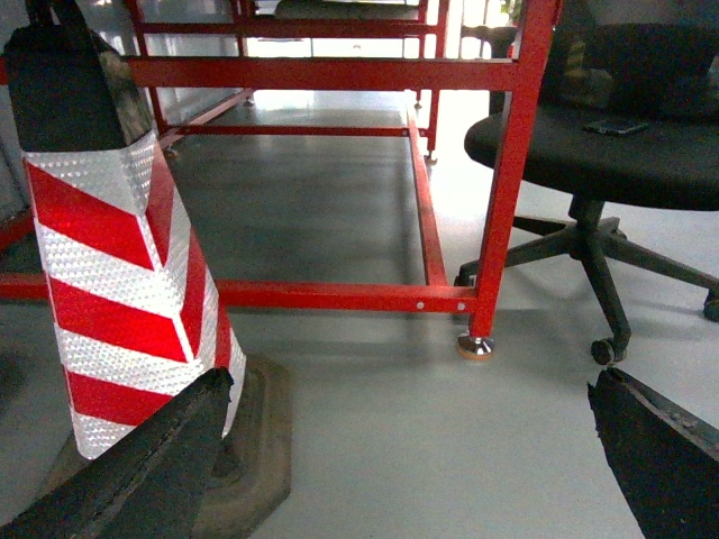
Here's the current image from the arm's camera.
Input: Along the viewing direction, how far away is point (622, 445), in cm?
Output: 8.7
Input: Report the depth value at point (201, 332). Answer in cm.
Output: 61.5
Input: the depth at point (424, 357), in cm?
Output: 95.1
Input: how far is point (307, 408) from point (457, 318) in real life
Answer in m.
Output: 0.429
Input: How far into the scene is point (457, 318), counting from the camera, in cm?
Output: 106.7
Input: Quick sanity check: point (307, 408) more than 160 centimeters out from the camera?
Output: no
